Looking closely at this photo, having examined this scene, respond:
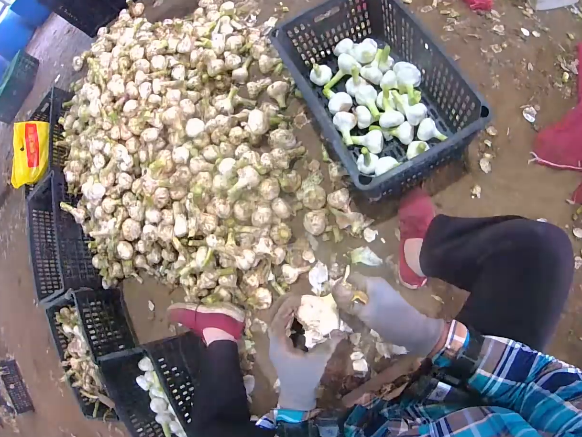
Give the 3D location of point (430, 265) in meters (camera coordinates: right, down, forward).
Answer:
(0.269, 0.094, 0.520)

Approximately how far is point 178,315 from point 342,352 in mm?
517

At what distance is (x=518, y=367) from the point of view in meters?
0.243

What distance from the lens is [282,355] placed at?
1.154 feet

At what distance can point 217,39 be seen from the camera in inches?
32.55

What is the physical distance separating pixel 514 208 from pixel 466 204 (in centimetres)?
14.3

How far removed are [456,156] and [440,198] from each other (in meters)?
0.116

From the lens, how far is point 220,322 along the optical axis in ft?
2.392

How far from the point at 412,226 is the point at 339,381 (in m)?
0.450

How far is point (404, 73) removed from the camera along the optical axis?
0.594 metres

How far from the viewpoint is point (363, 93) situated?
657 mm

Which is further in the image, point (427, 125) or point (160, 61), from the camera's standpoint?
point (160, 61)

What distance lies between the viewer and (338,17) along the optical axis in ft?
1.967

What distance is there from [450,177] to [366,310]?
496 mm

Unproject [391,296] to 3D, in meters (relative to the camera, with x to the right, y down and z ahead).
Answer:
(0.126, 0.101, 0.352)

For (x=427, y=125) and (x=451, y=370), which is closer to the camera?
(x=451, y=370)

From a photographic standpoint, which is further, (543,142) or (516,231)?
(543,142)

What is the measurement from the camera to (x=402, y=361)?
0.632 metres

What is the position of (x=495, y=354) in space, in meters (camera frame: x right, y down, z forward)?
(0.244, 0.171, 0.268)

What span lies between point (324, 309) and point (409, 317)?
0.109m

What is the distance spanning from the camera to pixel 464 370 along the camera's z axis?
28.3cm
